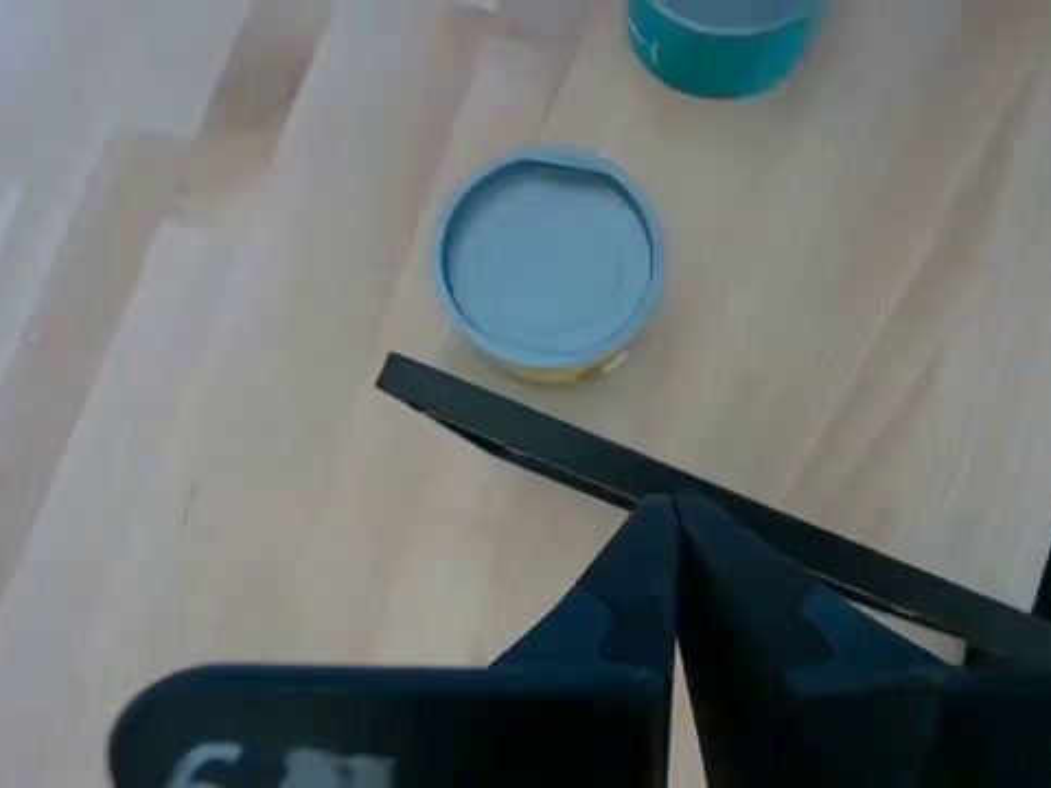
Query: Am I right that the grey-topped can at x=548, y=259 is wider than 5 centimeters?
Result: yes
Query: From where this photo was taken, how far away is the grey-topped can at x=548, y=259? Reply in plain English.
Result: Roughly 20.3 centimeters from the viewpoint.
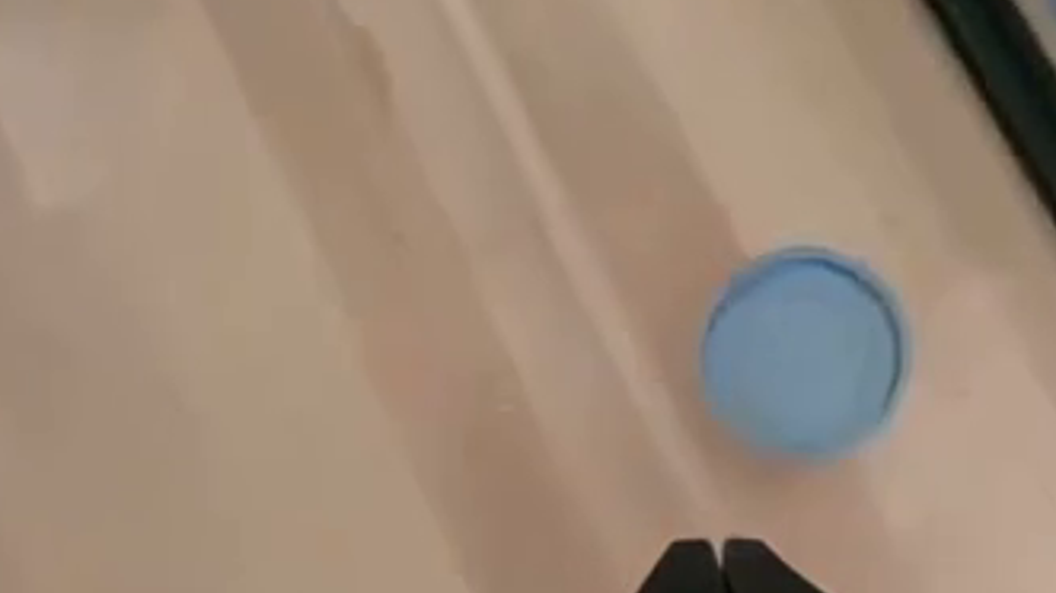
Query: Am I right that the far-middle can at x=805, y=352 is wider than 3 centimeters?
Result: yes
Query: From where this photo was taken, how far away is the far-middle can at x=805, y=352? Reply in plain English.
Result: Roughly 31.1 centimeters from the viewpoint.
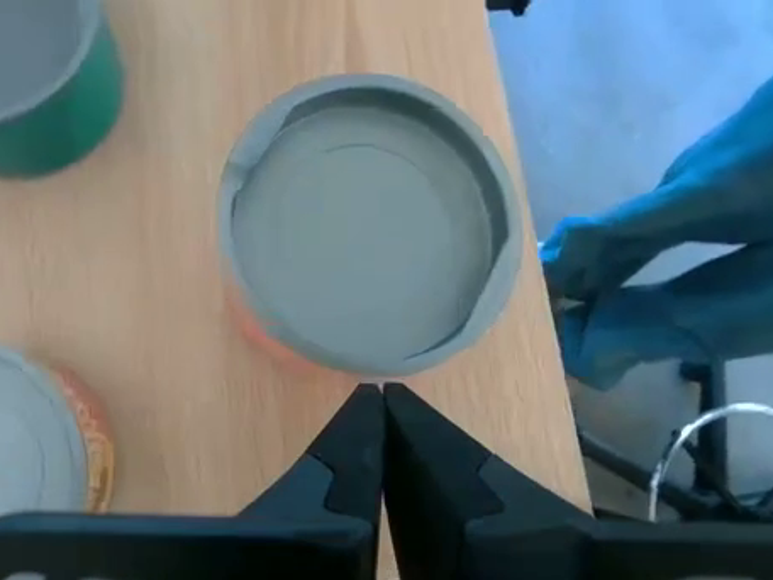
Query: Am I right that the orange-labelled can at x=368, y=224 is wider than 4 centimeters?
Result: yes
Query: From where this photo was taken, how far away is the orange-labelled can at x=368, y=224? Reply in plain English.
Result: Roughly 12.9 centimeters from the viewpoint.
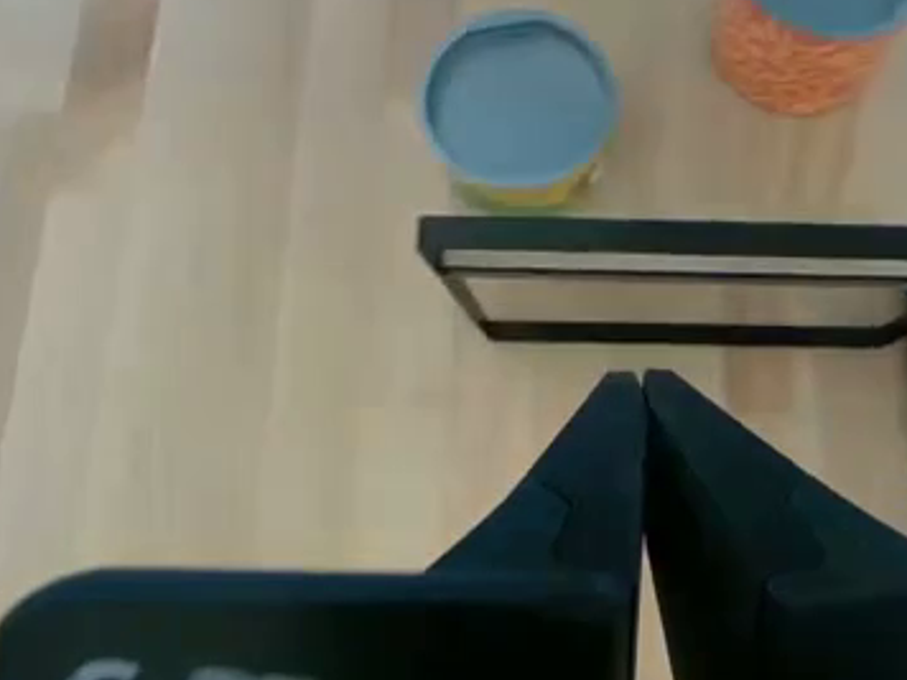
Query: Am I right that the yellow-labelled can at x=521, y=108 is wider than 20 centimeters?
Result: no
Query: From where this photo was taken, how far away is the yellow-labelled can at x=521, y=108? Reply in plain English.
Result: Roughly 27.6 centimeters from the viewpoint.
